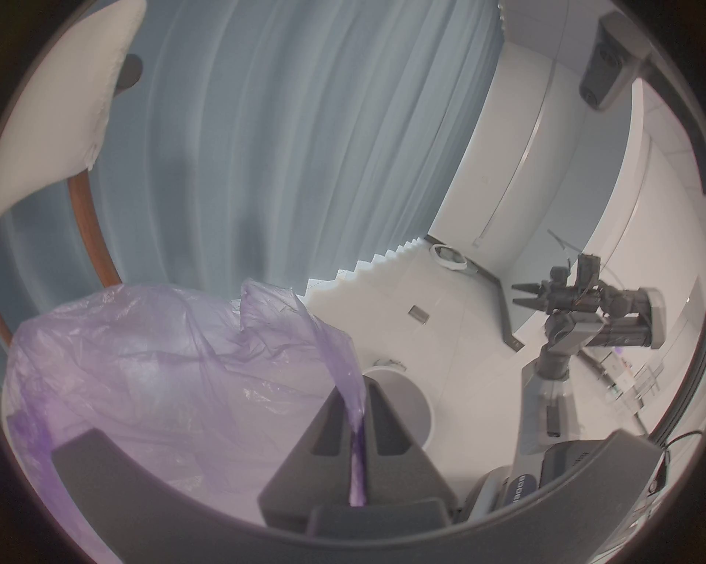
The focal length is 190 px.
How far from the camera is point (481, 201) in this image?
1.71 metres

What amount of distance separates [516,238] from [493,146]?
3.287ft

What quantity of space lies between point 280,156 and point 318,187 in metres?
0.21

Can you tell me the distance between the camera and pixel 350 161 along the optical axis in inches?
25.81

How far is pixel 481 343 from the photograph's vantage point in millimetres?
1002

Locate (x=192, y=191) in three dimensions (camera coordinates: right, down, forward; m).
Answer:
(-0.303, -0.174, 0.273)

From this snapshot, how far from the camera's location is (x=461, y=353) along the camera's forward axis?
895 millimetres

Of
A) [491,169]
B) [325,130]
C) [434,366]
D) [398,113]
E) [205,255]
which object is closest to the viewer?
[205,255]

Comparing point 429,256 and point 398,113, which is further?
point 429,256

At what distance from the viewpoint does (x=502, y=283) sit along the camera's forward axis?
1.71 metres

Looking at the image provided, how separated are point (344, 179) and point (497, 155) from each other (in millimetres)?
1919

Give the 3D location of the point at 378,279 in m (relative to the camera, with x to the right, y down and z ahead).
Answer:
(0.169, -0.022, 1.225)

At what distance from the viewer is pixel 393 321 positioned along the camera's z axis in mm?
951

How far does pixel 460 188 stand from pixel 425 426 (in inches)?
86.43

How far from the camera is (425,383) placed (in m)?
0.71

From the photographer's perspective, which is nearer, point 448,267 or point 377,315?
point 377,315

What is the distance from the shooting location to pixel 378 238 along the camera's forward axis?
1.19 metres

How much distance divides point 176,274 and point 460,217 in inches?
91.89

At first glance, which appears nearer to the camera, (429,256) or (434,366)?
(434,366)

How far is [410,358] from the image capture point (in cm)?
79.1

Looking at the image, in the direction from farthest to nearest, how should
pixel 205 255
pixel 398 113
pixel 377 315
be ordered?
pixel 377 315 → pixel 398 113 → pixel 205 255

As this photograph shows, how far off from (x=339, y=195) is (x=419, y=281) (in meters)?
0.89

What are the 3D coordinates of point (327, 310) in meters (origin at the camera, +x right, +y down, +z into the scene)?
(-0.116, 0.128, 0.884)
